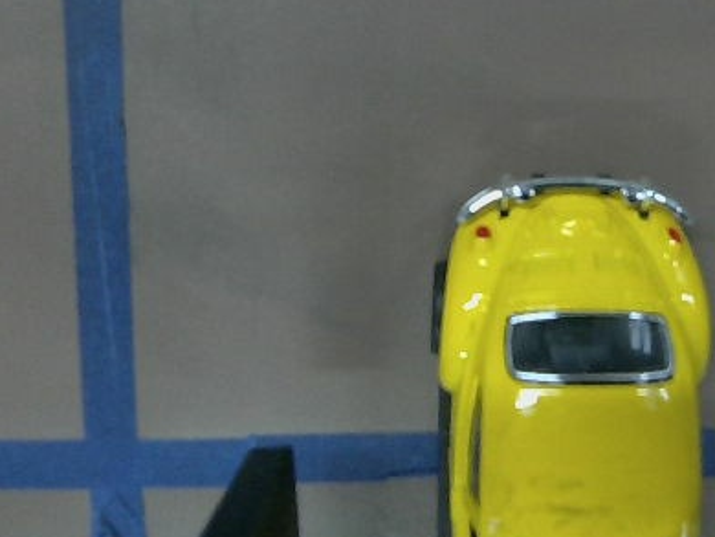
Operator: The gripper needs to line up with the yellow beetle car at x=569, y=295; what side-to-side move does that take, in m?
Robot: That's 0.002 meters right.
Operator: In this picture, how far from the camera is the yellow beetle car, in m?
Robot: 0.139 meters, roughly.
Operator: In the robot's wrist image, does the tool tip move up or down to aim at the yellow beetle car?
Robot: I'd say up.
